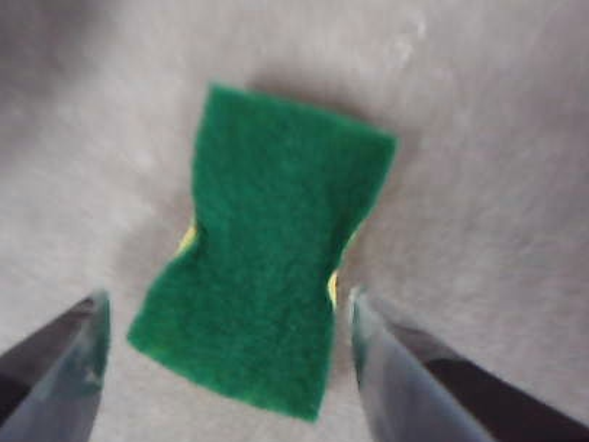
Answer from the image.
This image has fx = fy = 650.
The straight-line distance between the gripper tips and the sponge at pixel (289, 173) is 0.094 metres.
